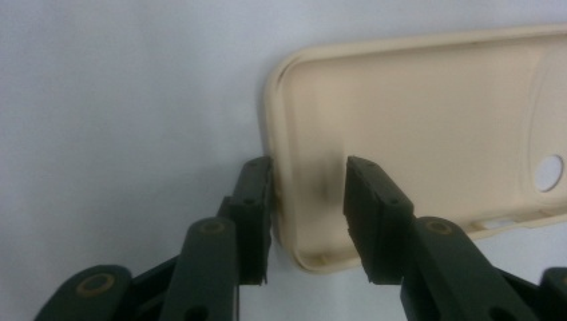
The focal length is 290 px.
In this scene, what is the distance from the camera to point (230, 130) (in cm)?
10.4

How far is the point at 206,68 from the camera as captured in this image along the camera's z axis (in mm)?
97

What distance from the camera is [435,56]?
113 millimetres

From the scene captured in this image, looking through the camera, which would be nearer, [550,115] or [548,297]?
[548,297]

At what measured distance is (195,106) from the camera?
9.9cm

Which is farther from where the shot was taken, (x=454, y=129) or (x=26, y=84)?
(x=454, y=129)

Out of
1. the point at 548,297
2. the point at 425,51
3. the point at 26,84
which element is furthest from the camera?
the point at 425,51

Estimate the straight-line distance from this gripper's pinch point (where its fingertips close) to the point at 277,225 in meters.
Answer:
0.022

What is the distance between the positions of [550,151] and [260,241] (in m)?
0.145

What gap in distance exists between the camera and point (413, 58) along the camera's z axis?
111 millimetres

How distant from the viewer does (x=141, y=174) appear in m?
0.101

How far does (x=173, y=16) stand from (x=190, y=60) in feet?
0.046

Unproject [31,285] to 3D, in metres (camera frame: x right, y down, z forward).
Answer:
(-0.089, 0.044, 0.102)

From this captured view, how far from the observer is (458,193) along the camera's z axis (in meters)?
0.129

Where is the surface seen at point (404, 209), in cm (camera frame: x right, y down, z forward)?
(2.8, 1.1, 6.6)

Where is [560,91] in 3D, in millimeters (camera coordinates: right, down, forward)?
(123, -30, 128)

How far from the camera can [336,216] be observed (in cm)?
12.0

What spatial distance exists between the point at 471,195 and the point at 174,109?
0.428ft

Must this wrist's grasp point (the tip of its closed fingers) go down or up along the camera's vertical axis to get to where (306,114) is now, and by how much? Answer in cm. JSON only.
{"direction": "up", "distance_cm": 2.4}

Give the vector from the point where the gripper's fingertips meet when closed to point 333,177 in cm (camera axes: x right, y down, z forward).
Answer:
(1.1, 0.0, 0.3)

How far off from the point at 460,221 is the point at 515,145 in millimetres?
42

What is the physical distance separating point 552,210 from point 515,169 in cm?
3.5

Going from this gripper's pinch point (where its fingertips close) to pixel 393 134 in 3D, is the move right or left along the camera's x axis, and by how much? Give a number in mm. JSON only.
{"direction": "right", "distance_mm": 36}

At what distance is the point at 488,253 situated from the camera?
139 millimetres

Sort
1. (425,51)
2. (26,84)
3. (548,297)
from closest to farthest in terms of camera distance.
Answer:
(548,297) → (26,84) → (425,51)

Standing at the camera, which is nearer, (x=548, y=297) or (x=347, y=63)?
(x=548, y=297)

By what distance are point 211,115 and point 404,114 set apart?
0.075 meters
